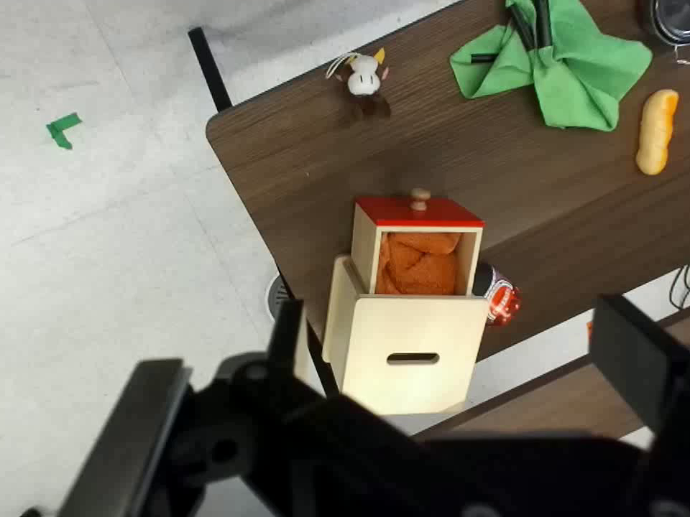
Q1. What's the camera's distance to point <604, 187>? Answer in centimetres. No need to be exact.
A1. around 64 centimetres

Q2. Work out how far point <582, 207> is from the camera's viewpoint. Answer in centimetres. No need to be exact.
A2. around 65 centimetres

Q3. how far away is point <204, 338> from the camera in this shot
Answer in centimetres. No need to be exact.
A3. around 144 centimetres

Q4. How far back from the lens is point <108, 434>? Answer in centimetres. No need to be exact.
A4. around 10 centimetres

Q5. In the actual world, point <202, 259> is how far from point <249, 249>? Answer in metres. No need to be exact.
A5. around 0.12 metres

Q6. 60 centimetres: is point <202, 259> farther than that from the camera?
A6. yep

